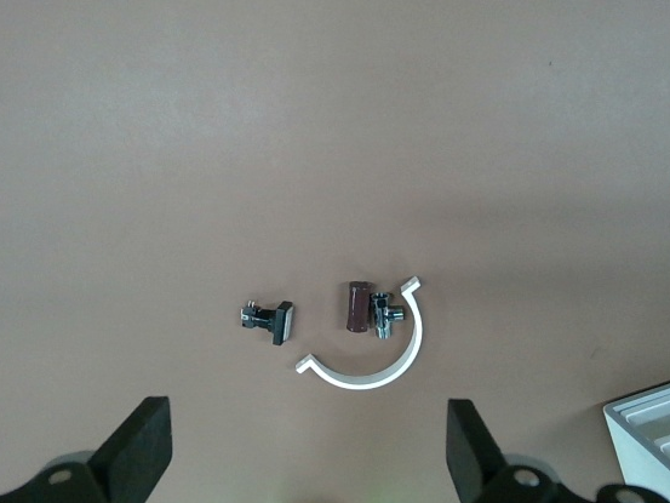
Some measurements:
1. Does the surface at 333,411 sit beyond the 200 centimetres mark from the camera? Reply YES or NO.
NO
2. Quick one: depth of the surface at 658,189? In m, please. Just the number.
0.587
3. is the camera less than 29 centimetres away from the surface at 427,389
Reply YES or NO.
NO
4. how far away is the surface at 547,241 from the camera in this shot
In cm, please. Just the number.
60.1
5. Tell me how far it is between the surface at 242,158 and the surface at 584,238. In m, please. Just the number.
0.447
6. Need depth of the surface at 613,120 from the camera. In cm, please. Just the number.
56.9
